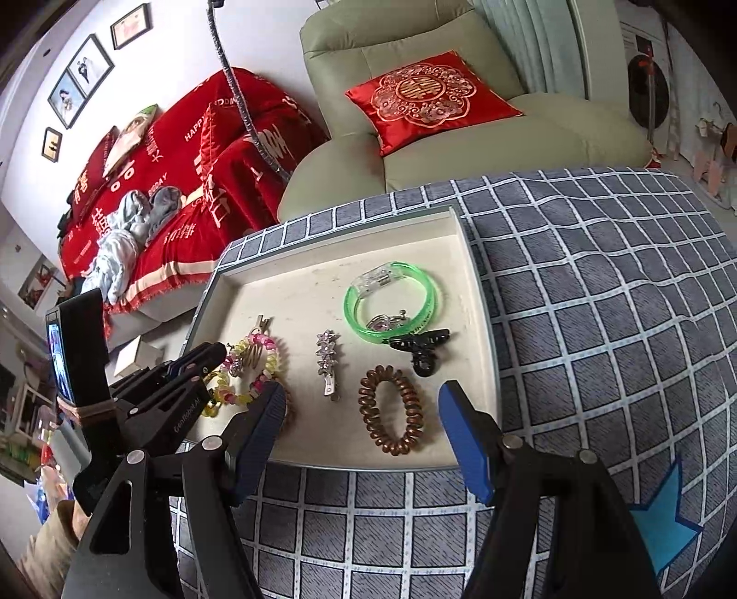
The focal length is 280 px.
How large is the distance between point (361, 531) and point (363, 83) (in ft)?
3.56

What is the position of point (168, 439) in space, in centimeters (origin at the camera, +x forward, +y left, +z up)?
(11.9, 10.7, -6.9)

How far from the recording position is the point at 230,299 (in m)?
0.34

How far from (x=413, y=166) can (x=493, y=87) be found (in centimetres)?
60.9

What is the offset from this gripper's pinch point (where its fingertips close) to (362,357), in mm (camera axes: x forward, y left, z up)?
(90, 0, 3)

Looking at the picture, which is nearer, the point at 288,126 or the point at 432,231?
the point at 432,231

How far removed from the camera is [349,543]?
143mm

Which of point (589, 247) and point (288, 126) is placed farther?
point (288, 126)

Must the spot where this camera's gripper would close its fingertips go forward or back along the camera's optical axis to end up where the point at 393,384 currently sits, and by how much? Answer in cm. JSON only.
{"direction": "forward", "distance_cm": 6.9}

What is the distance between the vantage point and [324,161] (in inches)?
25.15

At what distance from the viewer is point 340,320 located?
0.814 feet

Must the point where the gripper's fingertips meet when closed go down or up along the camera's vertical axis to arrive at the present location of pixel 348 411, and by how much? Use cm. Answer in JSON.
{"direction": "down", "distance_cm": 3.4}

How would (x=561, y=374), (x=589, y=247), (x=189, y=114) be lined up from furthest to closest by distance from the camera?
(x=189, y=114), (x=589, y=247), (x=561, y=374)

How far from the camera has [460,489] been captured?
0.469 feet

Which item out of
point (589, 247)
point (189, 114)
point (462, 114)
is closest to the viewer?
point (589, 247)

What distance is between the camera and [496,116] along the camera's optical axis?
54.1 centimetres

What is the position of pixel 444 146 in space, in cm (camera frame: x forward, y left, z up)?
(55.4, -19.3, 38.9)

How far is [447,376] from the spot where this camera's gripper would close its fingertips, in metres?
0.08

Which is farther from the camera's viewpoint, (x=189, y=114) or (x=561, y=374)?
(x=189, y=114)

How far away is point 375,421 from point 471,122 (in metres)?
0.73

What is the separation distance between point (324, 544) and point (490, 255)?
268 millimetres

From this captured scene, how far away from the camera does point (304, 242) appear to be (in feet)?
0.94

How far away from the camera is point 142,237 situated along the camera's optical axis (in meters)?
1.04

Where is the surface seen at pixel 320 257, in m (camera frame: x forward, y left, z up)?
(0.298, 0.043, 0.062)

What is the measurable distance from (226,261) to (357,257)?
0.768 feet

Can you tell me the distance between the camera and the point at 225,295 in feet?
1.09

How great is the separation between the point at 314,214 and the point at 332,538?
37.0 cm
